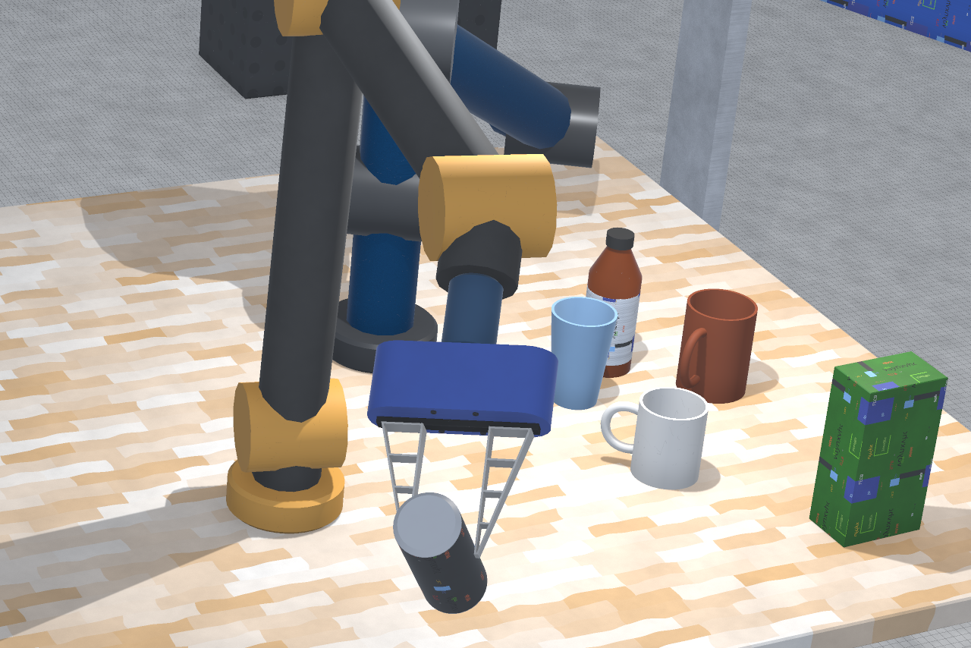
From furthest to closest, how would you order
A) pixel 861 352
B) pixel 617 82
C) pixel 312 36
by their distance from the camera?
pixel 617 82 → pixel 861 352 → pixel 312 36

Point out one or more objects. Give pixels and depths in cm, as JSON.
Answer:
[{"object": "can", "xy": [440, 552], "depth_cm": 214.9}]

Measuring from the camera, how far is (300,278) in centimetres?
261.3

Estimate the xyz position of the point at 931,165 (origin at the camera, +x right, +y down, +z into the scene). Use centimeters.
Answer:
(93.4, -33.1, 595.7)

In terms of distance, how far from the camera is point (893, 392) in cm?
274.9

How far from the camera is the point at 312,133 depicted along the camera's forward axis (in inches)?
99.61

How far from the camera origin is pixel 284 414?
2698 millimetres

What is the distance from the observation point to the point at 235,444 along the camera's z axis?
9.075 ft

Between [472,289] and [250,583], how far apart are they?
499 millimetres

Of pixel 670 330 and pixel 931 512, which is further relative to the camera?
pixel 670 330

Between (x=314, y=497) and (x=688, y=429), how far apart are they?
39.2 centimetres

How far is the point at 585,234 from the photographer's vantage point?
3.415 meters

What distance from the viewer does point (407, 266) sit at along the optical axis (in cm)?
302.5

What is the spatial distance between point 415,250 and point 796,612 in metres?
0.607

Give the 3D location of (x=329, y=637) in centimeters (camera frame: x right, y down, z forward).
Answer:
(-14.2, 28.5, 258.4)

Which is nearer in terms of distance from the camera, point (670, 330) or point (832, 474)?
point (832, 474)

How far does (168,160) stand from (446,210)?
338.8cm

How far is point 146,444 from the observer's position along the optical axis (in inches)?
112.85
